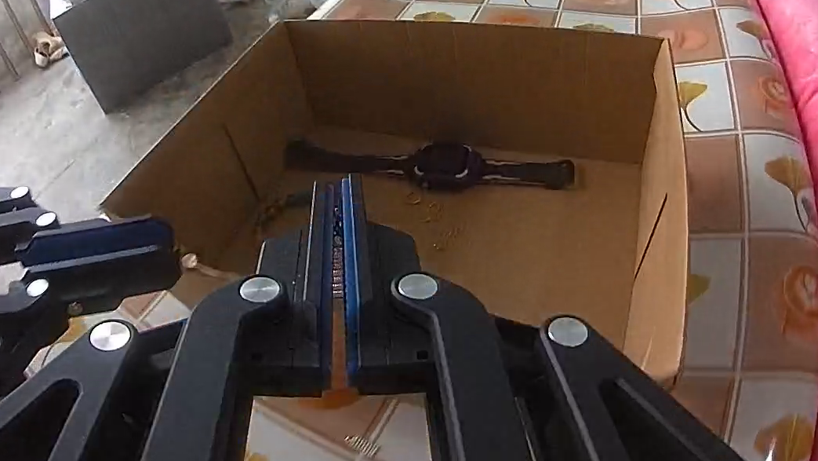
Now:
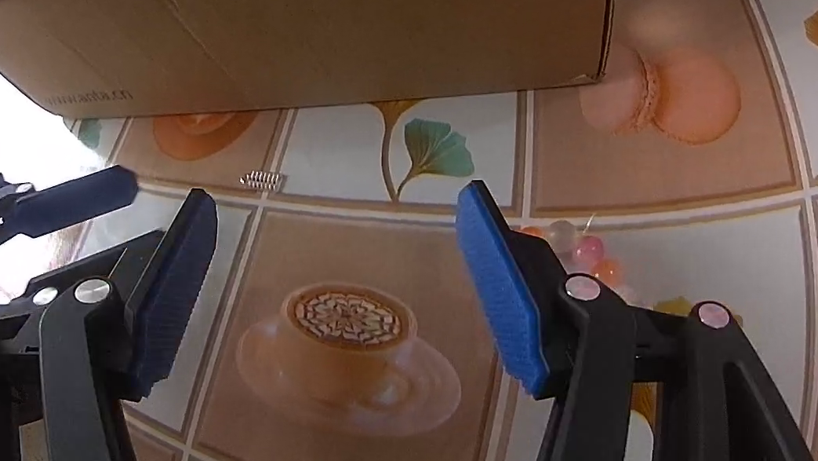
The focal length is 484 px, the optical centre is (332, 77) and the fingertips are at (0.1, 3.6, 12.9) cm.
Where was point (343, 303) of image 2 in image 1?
out of view
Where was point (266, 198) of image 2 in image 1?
[361, 457]
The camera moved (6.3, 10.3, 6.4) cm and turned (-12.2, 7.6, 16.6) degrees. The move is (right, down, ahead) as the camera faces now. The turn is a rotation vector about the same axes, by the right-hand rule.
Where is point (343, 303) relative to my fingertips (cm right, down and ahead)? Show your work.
In image 1: out of view, so can't triangulate
Estimated depth ≈ 14.4 cm
Right of the camera ≈ 0.4 cm
Down from the camera ≈ 7.3 cm
Offset = (right, down, depth) - fingertips = (0.4, 7.3, 14.4) - (0.1, 3.6, 12.9) = (0.3, 3.7, 1.5) cm
Between the fingers? no
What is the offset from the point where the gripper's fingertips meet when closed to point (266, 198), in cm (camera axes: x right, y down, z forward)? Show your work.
In image 1: (361, 457)
Lens distortion: too large to triangulate
Estimated depth ≈ 18.0 cm
Right of the camera = (x - centre x) · depth / focal length = (266 - 332) · 18.0 / 484 = -2.5 cm
Down from the camera = (y - centre y) · depth / focal length = (198 - 77) · 18.0 / 484 = 4.5 cm
Offset = (right, down, depth) - fingertips = (-2.5, 4.5, 18.0) - (0.1, 3.6, 12.9) = (-2.6, 0.9, 5.1) cm
Between the fingers? no
